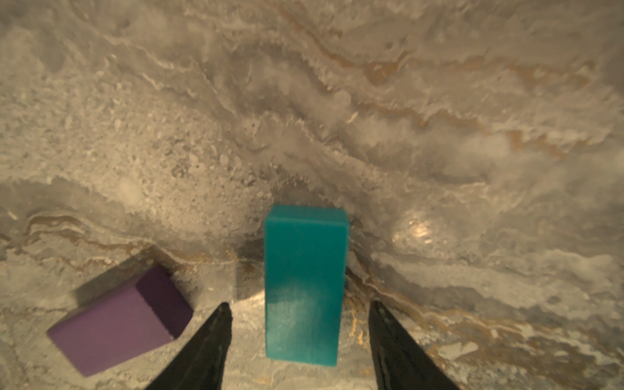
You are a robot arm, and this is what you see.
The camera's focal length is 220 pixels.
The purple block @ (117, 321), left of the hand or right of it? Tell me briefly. The lateral correction needed for the purple block @ (117, 321) is to the left.
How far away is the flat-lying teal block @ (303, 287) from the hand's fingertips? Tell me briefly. The distance from the fingertips to the flat-lying teal block @ (303, 287) is 2.2 centimeters.
